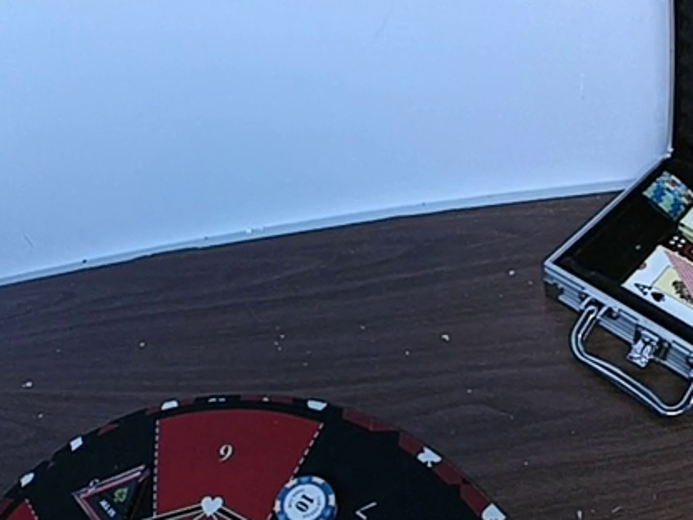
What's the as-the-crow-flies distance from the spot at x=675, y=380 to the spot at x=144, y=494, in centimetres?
That's roughly 39.3 centimetres.

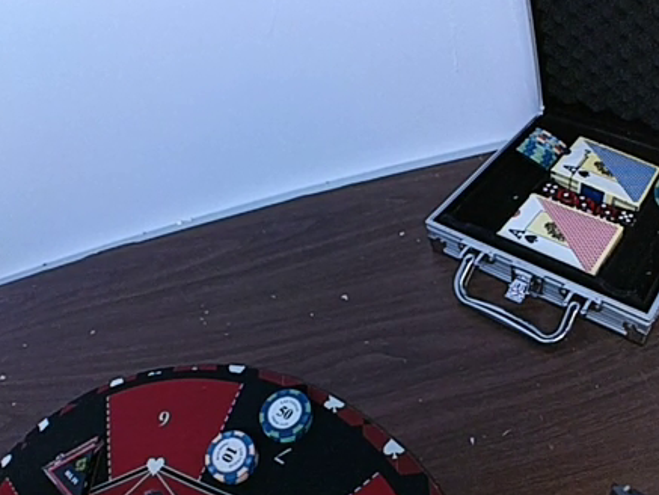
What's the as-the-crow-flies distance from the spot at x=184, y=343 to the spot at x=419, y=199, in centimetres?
That's roughly 26.9 centimetres.

